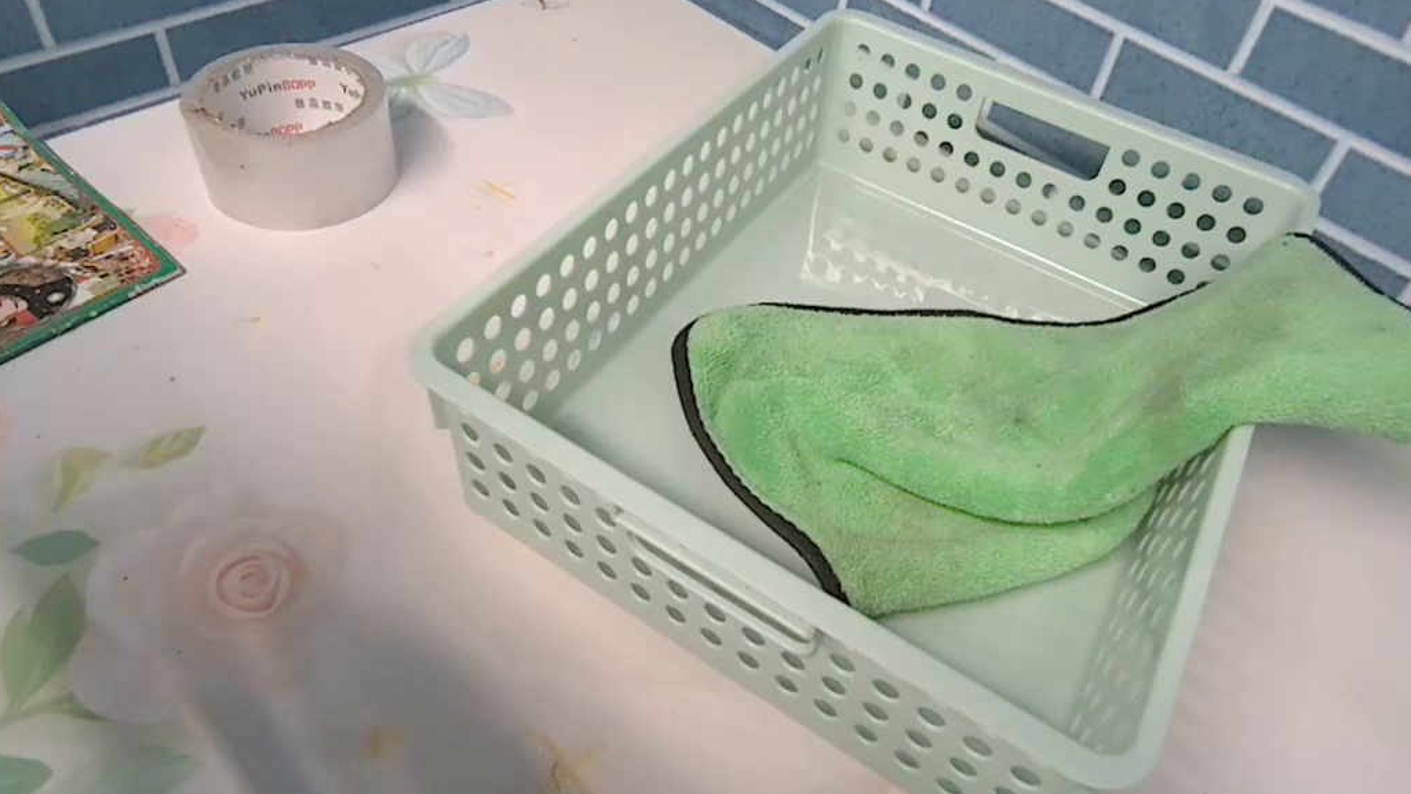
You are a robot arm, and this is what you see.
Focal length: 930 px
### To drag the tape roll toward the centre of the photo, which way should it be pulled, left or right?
right

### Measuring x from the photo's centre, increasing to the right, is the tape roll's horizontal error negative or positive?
negative

